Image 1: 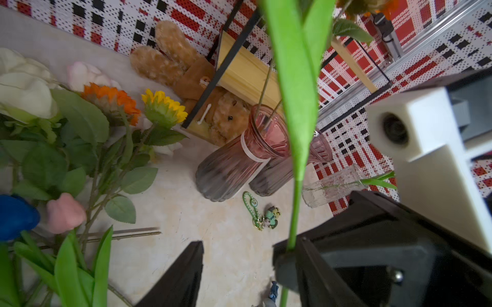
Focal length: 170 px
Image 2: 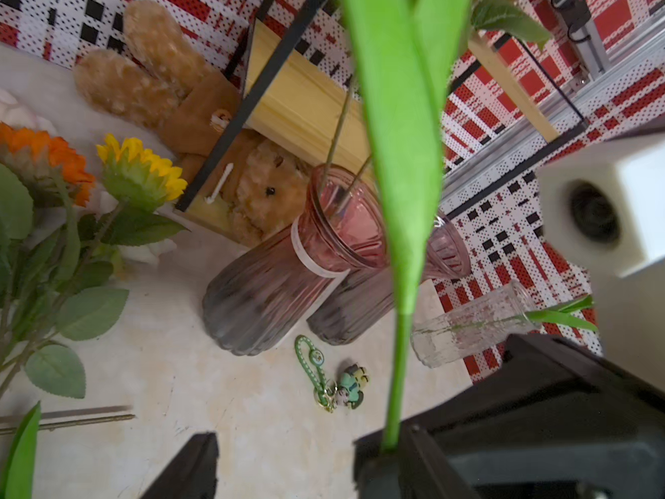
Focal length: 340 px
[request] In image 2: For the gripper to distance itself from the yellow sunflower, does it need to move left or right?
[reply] right
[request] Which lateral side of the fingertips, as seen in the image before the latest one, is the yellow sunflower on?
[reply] left
